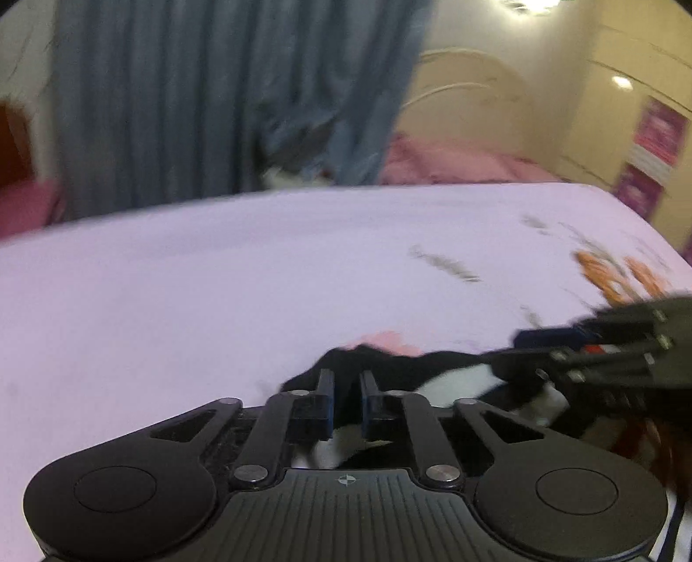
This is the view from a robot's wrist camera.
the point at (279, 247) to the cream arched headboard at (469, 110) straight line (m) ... 1.9
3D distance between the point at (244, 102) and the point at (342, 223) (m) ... 1.1
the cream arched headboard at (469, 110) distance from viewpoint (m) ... 1.7
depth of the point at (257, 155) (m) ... 1.3
